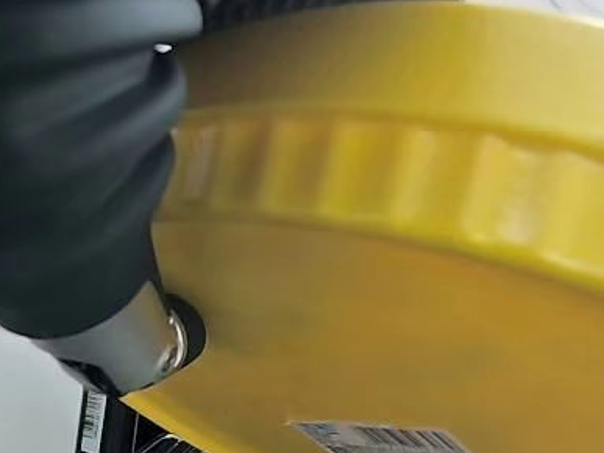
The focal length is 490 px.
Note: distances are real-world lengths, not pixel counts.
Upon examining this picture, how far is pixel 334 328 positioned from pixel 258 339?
0.025 m

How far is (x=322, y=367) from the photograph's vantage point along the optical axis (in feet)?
0.407

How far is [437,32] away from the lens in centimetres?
6.8

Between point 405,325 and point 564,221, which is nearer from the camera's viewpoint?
point 564,221

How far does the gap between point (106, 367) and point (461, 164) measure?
0.070 m

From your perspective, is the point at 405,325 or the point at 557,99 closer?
the point at 557,99

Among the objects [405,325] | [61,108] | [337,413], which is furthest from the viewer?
[337,413]

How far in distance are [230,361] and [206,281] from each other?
0.139ft

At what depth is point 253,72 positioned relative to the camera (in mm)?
74

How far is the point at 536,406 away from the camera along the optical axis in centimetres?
10.6

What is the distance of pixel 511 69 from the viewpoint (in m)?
0.064

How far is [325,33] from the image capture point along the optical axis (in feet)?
0.237

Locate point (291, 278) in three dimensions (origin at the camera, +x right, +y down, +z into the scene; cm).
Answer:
(-0.2, 1.0, 9.4)

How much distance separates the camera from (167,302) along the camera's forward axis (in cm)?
10.4

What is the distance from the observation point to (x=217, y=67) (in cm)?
7.7

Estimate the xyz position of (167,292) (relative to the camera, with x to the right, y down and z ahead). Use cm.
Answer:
(-3.1, 1.5, 11.2)

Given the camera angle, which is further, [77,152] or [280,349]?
[280,349]

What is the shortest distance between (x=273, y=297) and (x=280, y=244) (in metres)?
0.025

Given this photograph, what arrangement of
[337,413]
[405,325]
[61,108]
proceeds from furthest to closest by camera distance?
[337,413] > [405,325] > [61,108]

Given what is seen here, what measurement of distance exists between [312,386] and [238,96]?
0.090 meters

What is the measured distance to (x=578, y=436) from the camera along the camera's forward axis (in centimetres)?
11.1

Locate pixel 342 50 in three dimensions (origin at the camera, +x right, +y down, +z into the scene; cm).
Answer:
(0.6, -2.5, 7.0)

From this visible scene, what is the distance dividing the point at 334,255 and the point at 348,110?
2.6cm
